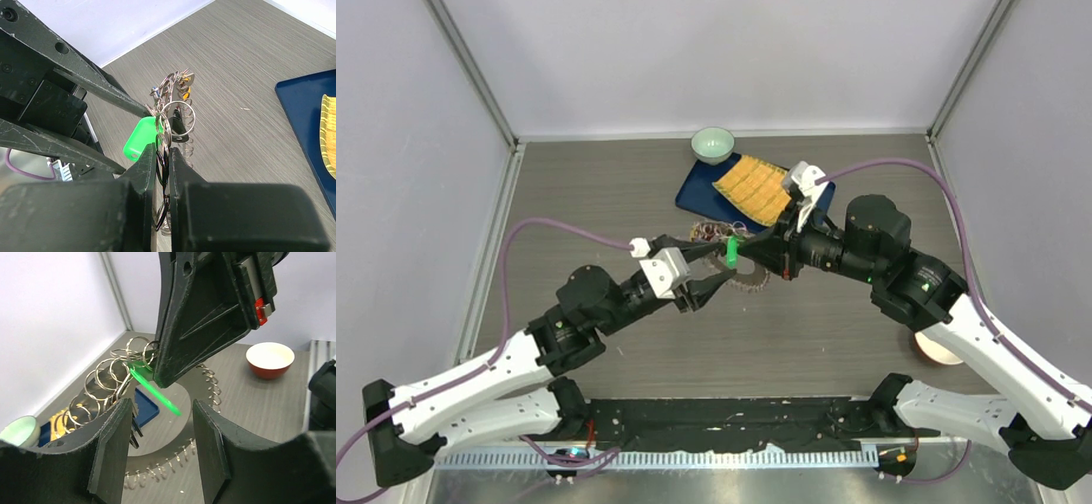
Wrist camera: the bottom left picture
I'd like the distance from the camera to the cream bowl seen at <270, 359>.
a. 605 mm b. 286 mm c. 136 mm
a.
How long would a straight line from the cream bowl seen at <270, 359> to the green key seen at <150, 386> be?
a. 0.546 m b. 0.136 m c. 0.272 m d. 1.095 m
a.
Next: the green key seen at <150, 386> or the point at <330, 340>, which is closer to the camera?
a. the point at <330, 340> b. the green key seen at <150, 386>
b.
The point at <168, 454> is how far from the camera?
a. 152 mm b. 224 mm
b.
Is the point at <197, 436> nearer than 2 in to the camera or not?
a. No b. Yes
a.
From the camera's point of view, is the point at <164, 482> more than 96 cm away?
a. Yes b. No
b.
